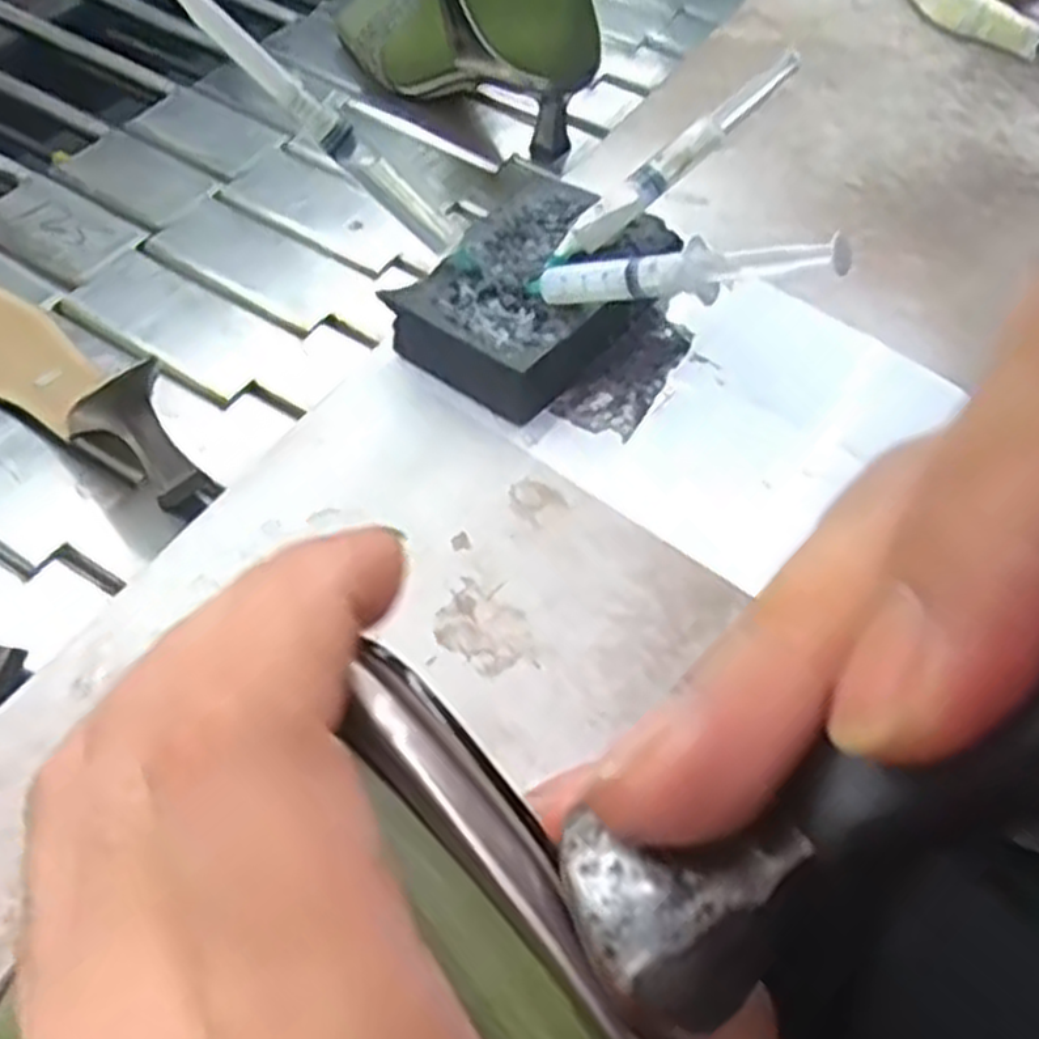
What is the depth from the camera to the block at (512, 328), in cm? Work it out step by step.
Edges: (393, 336), (690, 336)
True size parallel to the image plane ≈ 14.1 cm
Size in the image = 690 - 393 = 297 px
Focal length ≈ 1020 px
Depth = focal length · true size / size in the image = 1020 · 14.1 / 297 = 48.4 cm
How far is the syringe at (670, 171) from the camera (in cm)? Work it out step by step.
Edges: (546, 266), (798, 57)
True size parallel to the image plane ≈ 15.3 cm
Size in the image = √((798 - 546)² + (266 - 57)²) = 327 px
Depth = focal length · true size / size in the image = 1020 · 15.3 / 327 = 47.7 cm
